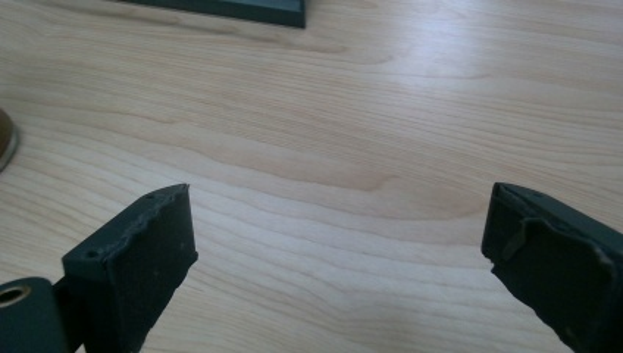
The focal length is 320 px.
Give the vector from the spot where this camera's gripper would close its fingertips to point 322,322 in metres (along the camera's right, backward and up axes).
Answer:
(-0.004, -0.025, -0.057)

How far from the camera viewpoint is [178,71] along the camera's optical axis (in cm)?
22.0

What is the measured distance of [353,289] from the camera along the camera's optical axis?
0.145 m

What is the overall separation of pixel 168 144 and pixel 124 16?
5.61 inches

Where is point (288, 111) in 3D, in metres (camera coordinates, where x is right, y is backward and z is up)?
(-0.014, -0.199, 0.041)

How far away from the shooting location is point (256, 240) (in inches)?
6.19

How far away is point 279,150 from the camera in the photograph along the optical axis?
184mm

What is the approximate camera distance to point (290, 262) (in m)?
0.151

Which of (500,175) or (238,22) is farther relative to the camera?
(238,22)

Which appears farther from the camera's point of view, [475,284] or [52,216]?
[52,216]

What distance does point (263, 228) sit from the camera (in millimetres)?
160

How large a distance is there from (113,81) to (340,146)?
161mm

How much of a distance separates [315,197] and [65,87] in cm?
18.8

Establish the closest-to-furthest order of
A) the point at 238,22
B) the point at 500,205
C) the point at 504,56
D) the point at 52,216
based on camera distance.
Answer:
1. the point at 500,205
2. the point at 52,216
3. the point at 504,56
4. the point at 238,22

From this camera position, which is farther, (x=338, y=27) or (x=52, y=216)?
(x=338, y=27)

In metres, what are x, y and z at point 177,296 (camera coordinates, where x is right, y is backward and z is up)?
(-0.061, -0.144, -0.054)

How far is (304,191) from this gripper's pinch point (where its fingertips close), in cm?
5.9

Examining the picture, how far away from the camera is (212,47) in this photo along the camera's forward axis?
0.760ft

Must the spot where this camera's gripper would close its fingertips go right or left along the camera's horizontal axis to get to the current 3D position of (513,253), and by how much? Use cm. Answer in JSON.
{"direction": "right", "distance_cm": 4.0}

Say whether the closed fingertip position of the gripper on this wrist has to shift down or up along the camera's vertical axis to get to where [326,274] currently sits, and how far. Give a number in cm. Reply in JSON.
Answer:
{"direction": "down", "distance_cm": 3.9}

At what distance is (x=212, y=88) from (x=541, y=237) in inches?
7.70

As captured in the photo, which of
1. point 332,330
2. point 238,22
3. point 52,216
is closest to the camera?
point 332,330

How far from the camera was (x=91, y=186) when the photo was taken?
17.5 cm

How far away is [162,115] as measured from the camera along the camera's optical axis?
0.200 metres

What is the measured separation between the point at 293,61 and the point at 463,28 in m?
0.131

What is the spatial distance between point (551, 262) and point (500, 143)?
0.136 meters

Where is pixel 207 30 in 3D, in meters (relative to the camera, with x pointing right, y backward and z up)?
(-0.078, -0.242, 0.111)
